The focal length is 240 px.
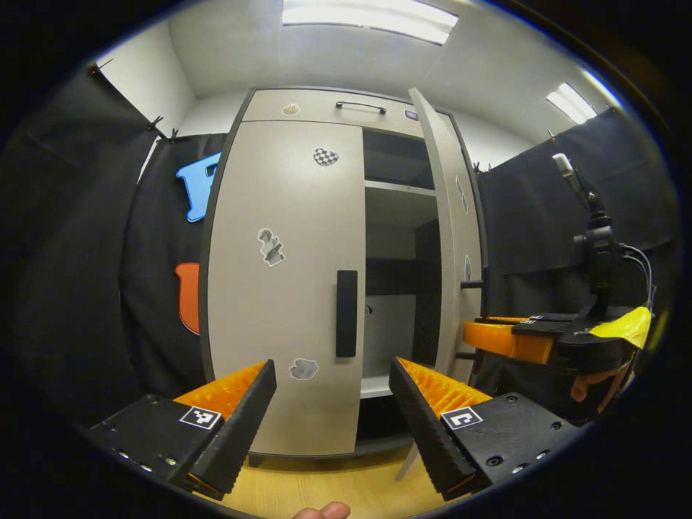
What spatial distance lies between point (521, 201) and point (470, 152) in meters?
0.524

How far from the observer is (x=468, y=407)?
67 millimetres

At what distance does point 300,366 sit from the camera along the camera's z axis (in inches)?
12.32

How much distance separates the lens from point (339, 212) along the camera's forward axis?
0.352 metres

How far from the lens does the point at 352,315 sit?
307 millimetres

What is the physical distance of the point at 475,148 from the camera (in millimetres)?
1141

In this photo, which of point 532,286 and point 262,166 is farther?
point 532,286

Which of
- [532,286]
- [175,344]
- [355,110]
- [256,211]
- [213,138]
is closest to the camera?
[256,211]

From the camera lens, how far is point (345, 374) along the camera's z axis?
1.067ft

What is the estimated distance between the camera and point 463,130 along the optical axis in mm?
1153

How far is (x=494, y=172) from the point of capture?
0.951 metres

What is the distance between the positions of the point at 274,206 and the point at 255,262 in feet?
0.331

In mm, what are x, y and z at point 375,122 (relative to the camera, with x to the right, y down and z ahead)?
(64, -321, 398)

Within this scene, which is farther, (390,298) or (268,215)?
(390,298)

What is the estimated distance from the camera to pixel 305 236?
1.105 feet

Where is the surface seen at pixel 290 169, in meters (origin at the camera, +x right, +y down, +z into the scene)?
(-0.090, -0.169, 0.345)

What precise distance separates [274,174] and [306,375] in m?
0.365

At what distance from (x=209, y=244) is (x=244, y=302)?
111 millimetres

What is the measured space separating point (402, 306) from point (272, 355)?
0.476 metres

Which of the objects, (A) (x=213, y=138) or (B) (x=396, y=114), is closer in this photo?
(B) (x=396, y=114)

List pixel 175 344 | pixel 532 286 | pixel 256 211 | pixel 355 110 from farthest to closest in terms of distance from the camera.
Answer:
pixel 532 286
pixel 175 344
pixel 355 110
pixel 256 211

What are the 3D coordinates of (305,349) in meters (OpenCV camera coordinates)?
(-0.059, 0.153, 0.318)

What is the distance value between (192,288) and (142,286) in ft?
0.627
